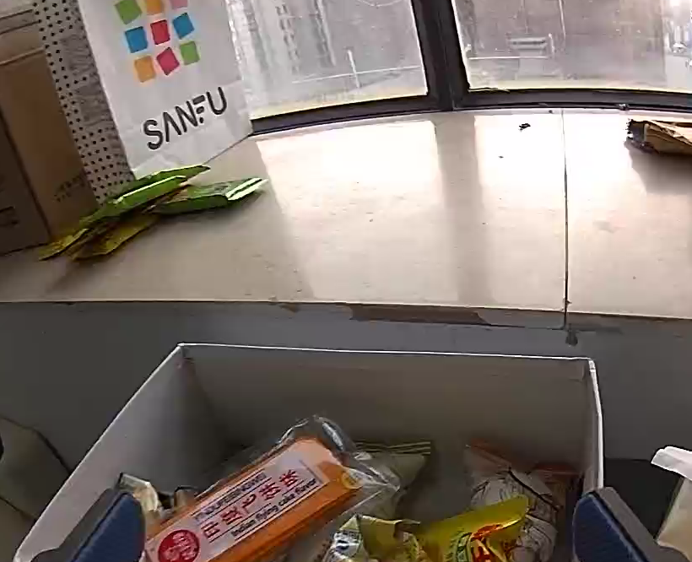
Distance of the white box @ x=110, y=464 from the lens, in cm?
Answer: Close to 30.0 cm.
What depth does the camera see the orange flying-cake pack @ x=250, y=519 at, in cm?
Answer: The orange flying-cake pack @ x=250, y=519 sits about 25.9 cm away.
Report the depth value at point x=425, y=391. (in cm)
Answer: It's 31.5 cm away.
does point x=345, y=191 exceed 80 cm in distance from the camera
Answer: nope
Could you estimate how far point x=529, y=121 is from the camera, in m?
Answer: Around 0.659 m.
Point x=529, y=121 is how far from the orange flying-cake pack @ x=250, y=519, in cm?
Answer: Approximately 61.3 cm.
